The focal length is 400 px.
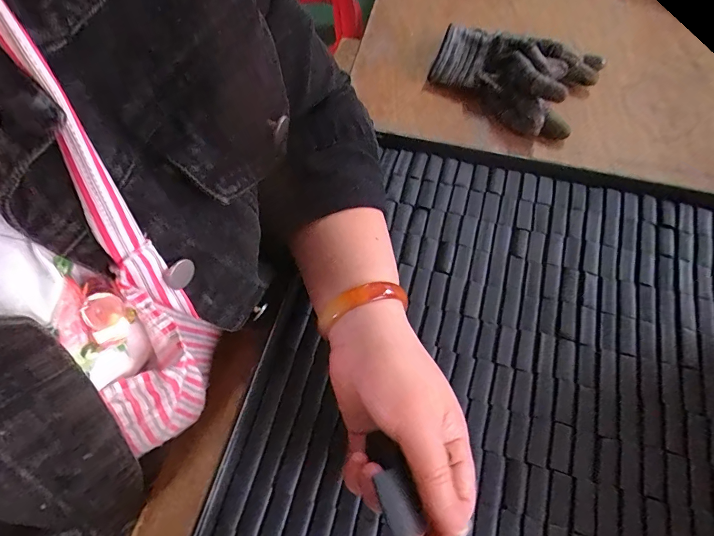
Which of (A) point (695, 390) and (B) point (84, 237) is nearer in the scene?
(B) point (84, 237)

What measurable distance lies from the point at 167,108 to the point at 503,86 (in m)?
0.361

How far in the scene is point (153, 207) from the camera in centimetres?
18.8

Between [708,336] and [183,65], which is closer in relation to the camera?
[183,65]

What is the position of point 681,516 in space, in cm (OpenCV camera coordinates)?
(21.3, 16.3, 26.4)

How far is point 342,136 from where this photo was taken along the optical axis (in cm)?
30.3

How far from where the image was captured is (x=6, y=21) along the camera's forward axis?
0.126 m

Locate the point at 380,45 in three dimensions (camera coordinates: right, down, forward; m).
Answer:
(0.028, -0.272, 0.491)

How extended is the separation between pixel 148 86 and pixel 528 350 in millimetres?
301

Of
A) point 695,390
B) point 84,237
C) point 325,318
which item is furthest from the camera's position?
point 695,390

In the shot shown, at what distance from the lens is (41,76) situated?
0.136 m

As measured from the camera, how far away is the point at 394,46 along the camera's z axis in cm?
48.7

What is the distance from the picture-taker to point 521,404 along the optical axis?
29.4 cm

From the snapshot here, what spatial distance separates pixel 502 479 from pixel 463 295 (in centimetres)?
13.7

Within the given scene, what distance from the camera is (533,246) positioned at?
0.353 meters

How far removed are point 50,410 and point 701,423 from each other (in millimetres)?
398

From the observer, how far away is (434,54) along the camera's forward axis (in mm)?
465

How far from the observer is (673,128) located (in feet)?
1.427

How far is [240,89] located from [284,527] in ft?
0.893

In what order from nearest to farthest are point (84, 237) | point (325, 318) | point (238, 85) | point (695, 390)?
point (84, 237), point (238, 85), point (325, 318), point (695, 390)

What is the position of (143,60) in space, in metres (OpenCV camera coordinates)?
(-0.091, -0.089, 0.171)

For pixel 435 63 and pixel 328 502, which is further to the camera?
pixel 435 63

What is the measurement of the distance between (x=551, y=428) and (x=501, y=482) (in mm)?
53
